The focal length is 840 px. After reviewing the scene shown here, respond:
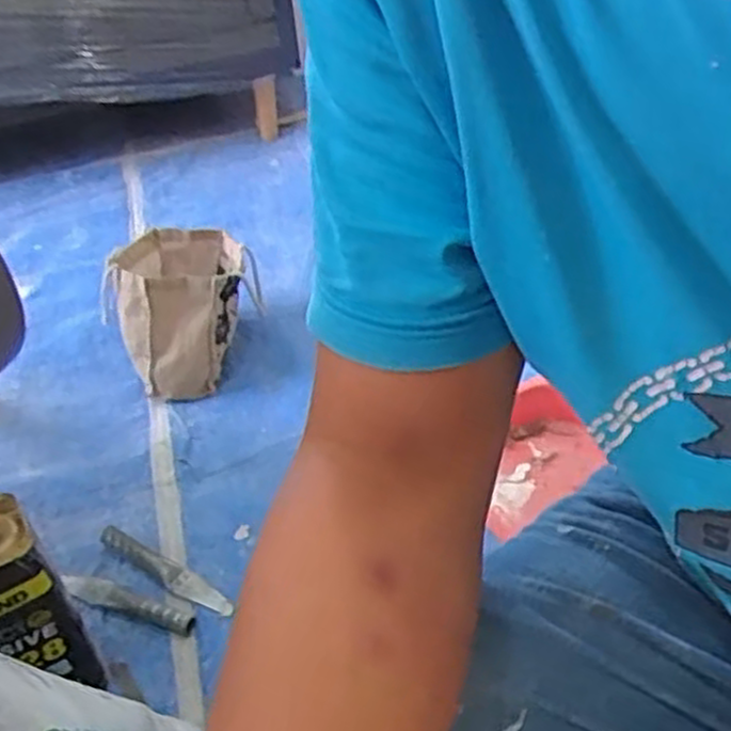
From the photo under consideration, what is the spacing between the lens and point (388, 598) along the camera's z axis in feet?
0.958

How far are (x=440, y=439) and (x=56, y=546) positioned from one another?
857mm

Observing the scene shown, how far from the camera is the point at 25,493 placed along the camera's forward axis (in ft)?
3.630

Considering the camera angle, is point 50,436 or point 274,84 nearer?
point 50,436

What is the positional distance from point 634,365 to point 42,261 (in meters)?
1.499

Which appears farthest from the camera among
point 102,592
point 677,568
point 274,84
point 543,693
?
point 274,84

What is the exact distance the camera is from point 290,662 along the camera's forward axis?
0.910 feet

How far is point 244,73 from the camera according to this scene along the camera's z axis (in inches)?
72.12

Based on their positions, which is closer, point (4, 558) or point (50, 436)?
point (4, 558)

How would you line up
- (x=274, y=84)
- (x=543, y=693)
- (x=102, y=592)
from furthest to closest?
(x=274, y=84)
(x=102, y=592)
(x=543, y=693)

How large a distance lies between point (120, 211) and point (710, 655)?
1.612 meters

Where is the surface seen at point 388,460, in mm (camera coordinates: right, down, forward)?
(9, 37, 318)

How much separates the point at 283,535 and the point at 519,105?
0.175 m

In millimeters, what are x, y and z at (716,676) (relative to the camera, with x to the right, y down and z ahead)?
(150, 133, 346)

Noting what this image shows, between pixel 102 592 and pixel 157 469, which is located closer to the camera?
pixel 102 592

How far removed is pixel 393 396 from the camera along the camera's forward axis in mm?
326

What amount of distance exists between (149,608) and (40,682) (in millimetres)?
357

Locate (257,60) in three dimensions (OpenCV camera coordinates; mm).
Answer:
(-229, -645, 1842)

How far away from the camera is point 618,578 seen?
1.245ft

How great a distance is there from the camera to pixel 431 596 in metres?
0.305

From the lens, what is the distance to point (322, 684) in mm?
269

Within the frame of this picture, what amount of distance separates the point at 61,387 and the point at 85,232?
1.691 ft

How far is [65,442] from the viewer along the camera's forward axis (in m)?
1.206
